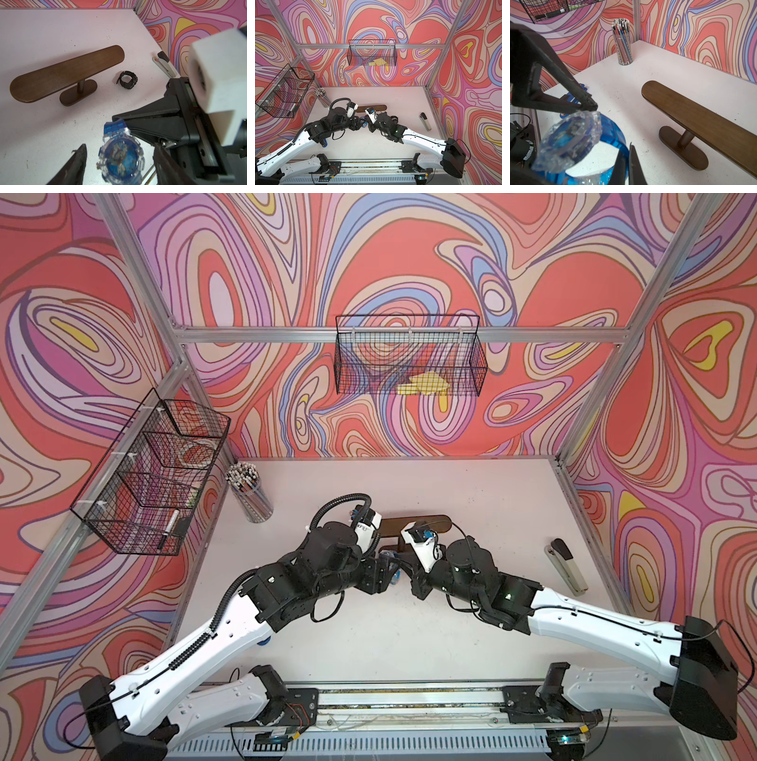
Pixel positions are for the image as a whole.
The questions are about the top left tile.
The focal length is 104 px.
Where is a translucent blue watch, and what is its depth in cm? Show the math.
Position in the image: (120, 157)
Opposite edges: (100, 148), (143, 156)
Size in pixels = sqrt((143 - 100)^2 + (156 - 148)^2) = 44 px
Real size ≈ 4.1 cm
Depth = focal length * real size / size in pixels = 104 * 4.1 / 44 = 9.7 cm
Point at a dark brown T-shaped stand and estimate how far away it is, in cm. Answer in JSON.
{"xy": [66, 73], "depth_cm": 20.5}
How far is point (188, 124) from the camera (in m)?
0.102
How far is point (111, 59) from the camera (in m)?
0.265
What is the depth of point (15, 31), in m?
0.356
